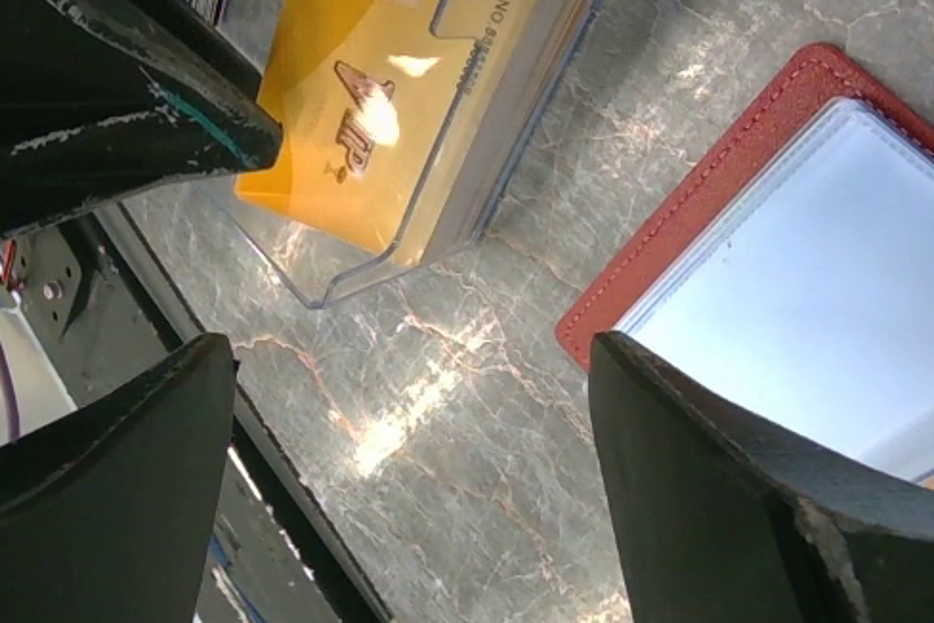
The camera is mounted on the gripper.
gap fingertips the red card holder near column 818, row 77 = 0.105 m
